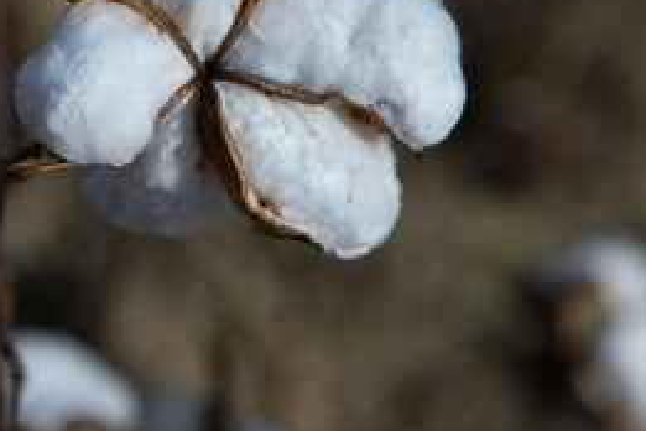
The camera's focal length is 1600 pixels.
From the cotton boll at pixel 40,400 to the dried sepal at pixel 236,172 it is 16.6 centimeters.
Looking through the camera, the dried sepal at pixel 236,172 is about 25.2 centimeters away.
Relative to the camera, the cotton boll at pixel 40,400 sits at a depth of 40.0 centimeters.
